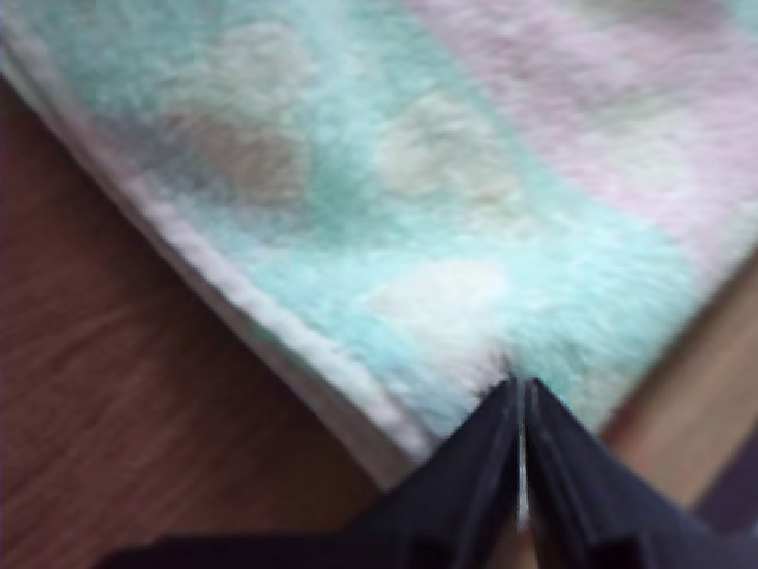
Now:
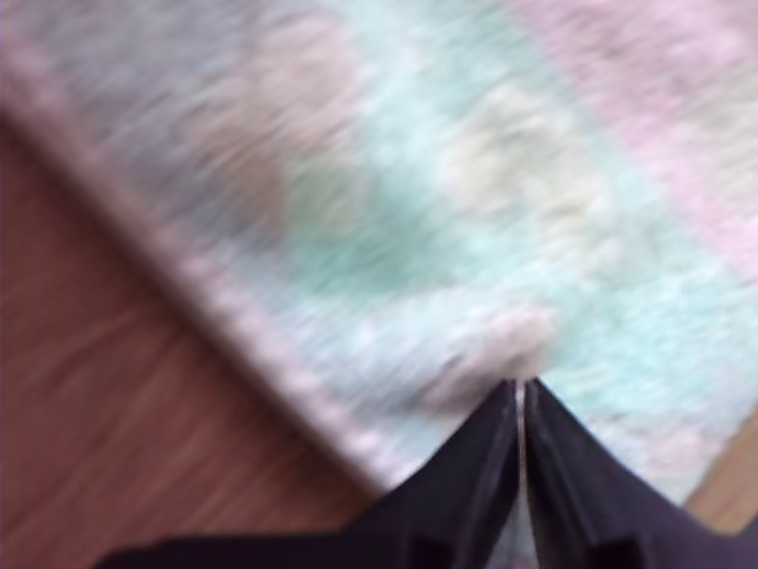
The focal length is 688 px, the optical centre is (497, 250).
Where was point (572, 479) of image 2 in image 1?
on the gripper
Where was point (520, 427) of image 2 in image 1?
on the gripper
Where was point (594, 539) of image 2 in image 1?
on the gripper
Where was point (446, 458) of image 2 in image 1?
on the gripper
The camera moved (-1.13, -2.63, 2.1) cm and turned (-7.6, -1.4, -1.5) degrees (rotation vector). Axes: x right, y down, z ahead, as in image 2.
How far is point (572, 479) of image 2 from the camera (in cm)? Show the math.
In image 1: it moves with the camera, so can't triangulate
Depth: about 9.2 cm
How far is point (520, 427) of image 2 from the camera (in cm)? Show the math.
In image 1: it moves with the camera, so can't triangulate
Depth: about 12.1 cm
